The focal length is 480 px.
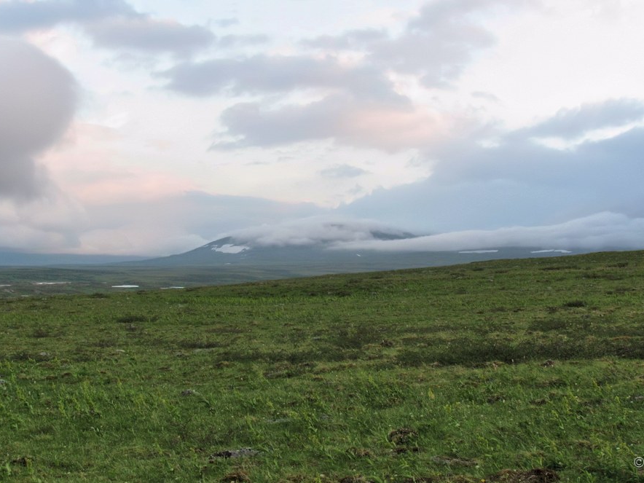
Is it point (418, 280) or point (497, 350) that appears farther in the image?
point (418, 280)

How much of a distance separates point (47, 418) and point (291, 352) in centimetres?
1316

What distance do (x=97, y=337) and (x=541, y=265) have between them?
6106cm

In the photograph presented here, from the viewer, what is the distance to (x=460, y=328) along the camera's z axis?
3131 centimetres

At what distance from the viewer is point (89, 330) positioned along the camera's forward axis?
38.3m

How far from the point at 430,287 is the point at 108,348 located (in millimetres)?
38527

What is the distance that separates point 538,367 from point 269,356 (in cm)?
1340

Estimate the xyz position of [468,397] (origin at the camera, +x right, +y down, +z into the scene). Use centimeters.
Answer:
(510, 549, 1712)

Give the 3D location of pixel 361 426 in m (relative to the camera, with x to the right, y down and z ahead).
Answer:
(1.22, 5.79, 14.98)

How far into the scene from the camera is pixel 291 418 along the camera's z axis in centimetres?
1587

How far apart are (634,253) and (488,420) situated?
75152mm

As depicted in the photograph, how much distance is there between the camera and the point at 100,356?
27767 mm

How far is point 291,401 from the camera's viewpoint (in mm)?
17909

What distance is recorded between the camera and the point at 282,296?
5942cm

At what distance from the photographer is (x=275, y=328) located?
36.6 m

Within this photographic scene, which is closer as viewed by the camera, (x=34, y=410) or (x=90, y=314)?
(x=34, y=410)

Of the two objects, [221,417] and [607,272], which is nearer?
[221,417]

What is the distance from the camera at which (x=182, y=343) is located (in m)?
32.0

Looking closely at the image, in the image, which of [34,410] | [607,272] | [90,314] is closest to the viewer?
[34,410]

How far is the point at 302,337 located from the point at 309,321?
24.3ft

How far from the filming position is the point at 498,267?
2914 inches

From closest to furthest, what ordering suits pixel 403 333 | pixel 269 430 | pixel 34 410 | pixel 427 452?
pixel 427 452, pixel 269 430, pixel 34 410, pixel 403 333

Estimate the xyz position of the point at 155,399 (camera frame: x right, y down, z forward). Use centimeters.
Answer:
(-662, 629, 1852)
